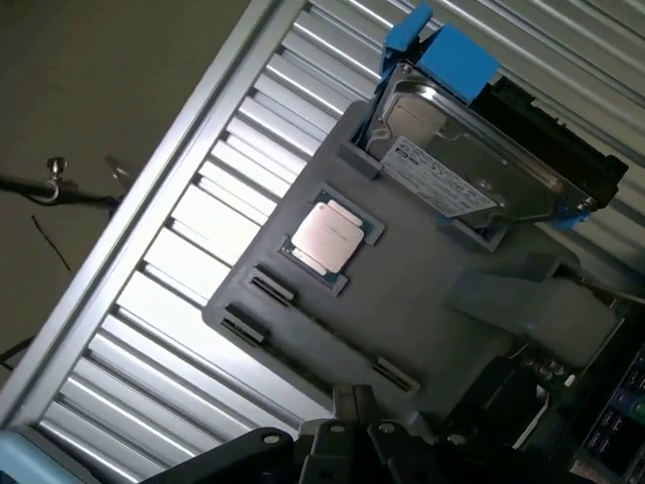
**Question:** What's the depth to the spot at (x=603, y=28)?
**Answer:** 31.5 cm.

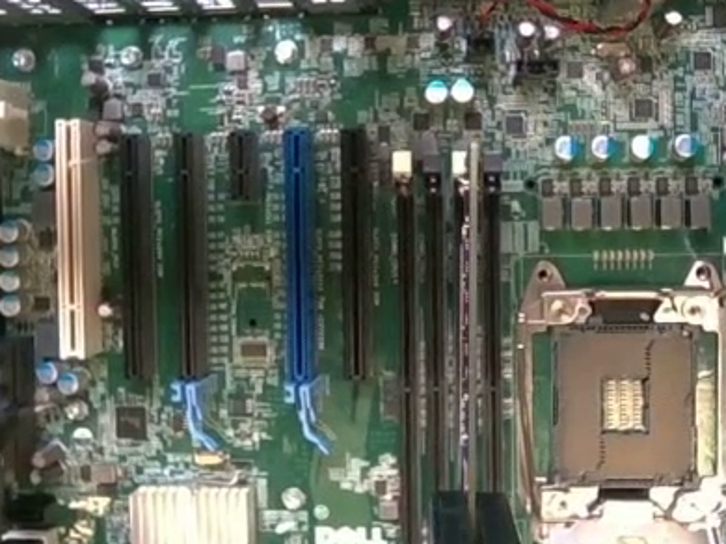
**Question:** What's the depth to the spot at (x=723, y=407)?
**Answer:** 25.7 cm.

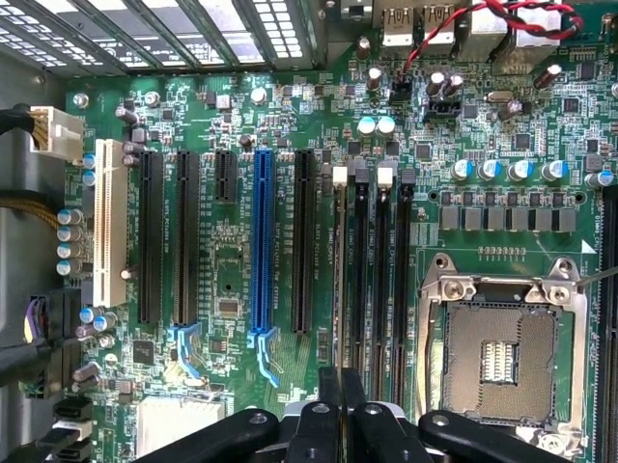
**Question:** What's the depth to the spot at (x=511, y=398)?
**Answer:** 18.1 cm.

